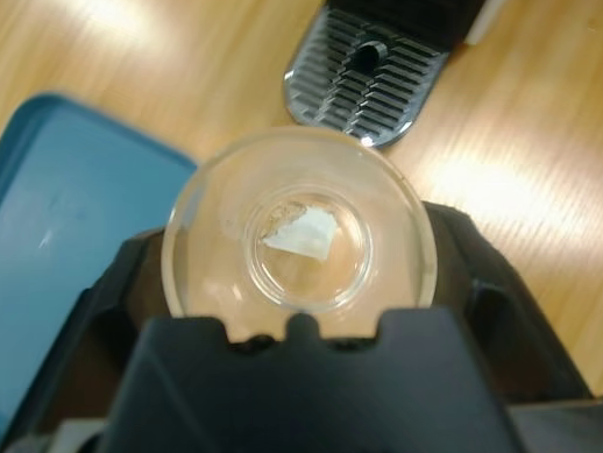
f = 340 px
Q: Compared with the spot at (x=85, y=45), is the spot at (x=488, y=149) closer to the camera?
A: Yes
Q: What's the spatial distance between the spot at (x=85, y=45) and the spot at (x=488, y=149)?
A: They're about 11.7in apart.
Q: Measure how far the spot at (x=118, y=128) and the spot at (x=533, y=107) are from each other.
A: ~10.9in
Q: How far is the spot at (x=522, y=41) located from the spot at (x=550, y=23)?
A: approx 0.8in
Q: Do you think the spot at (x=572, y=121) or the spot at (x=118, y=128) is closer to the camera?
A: The spot at (x=572, y=121) sits closer.
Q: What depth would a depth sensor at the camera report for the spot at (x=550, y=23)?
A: I'd estimate 8.8in.
